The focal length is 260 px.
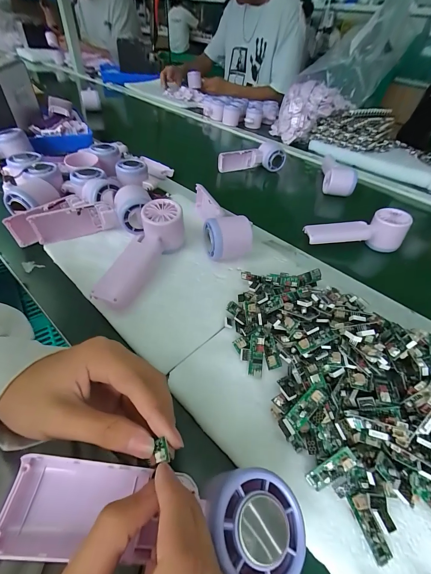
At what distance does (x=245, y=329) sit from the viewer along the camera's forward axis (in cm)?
27.0

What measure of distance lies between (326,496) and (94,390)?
0.633 feet

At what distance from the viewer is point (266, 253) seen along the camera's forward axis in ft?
1.275

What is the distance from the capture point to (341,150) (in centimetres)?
72.4

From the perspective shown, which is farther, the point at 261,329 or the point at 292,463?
the point at 261,329

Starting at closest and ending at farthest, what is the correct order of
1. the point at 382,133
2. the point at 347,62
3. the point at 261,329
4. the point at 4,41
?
the point at 261,329 → the point at 347,62 → the point at 382,133 → the point at 4,41

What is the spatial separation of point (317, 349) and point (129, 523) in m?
0.192

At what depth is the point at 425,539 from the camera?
185 mm

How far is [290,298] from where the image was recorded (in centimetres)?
28.2

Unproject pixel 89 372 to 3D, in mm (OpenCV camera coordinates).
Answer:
(-89, 60, 187)

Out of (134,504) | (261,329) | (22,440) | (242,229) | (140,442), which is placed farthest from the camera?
(242,229)

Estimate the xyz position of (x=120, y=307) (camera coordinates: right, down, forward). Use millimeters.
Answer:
(-111, 24, 311)

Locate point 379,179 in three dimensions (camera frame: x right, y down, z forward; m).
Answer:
(0.397, -0.262, 0.642)

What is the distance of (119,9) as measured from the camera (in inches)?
51.22

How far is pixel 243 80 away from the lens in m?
1.179

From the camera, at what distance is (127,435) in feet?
0.569

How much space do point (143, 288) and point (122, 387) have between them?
0.544ft

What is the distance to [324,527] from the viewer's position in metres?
0.185

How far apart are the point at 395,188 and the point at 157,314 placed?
642 millimetres

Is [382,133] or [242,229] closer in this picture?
[242,229]

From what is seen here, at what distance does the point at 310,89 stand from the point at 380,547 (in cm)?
95.9

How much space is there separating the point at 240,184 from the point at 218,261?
398mm
